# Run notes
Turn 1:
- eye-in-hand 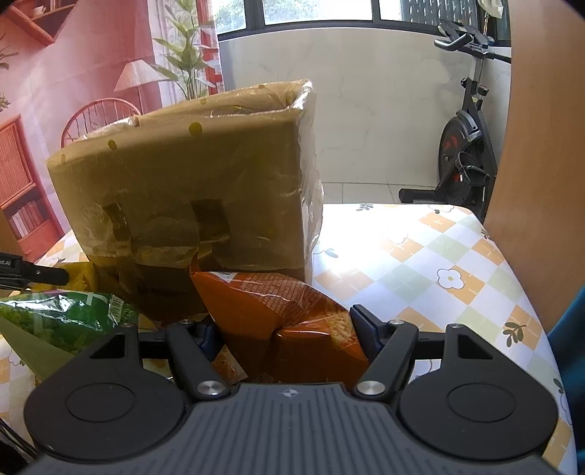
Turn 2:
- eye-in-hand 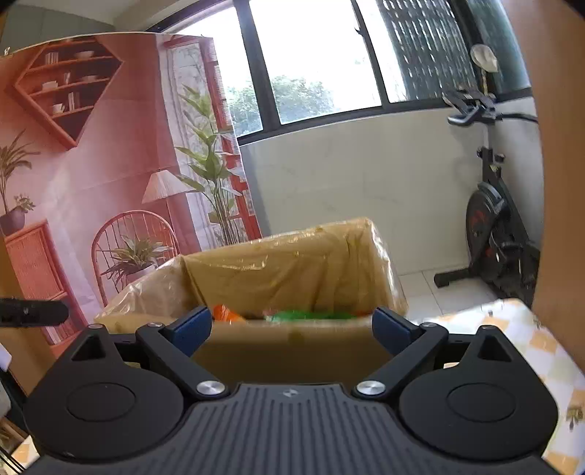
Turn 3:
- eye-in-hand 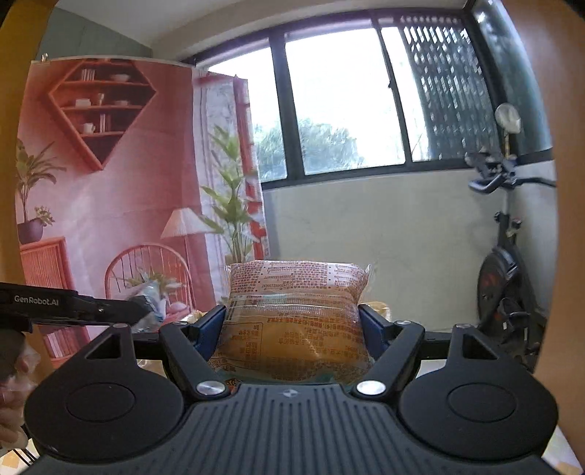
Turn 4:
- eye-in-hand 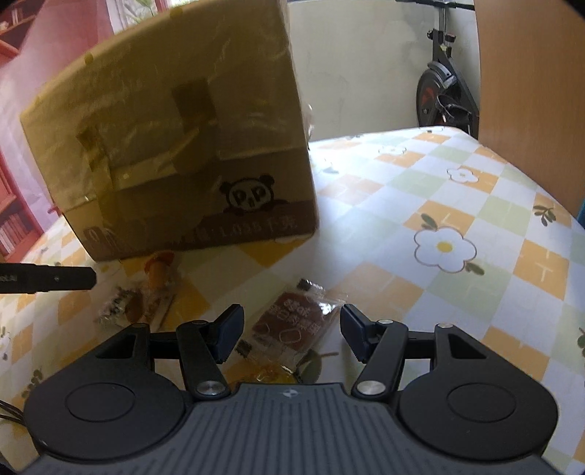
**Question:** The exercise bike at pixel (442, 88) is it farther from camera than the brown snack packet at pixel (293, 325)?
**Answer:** yes

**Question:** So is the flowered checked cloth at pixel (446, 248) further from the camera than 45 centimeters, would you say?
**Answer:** no

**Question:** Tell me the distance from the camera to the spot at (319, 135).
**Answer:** 156.1 centimeters

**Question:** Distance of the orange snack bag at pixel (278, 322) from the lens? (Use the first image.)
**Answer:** 11.1 centimeters

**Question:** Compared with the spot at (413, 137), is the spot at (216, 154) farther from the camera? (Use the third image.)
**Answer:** no

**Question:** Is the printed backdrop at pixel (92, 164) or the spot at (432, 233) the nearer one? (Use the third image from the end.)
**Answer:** the printed backdrop at pixel (92, 164)

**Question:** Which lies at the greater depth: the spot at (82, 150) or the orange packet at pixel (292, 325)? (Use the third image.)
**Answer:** the spot at (82, 150)

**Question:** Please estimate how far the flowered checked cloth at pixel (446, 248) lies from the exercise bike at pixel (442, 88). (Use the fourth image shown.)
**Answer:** 111.0 centimeters

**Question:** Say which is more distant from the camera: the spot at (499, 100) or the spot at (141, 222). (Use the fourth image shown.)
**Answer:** the spot at (499, 100)

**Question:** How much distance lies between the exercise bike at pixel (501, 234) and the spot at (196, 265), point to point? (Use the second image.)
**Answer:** 94.0 centimeters

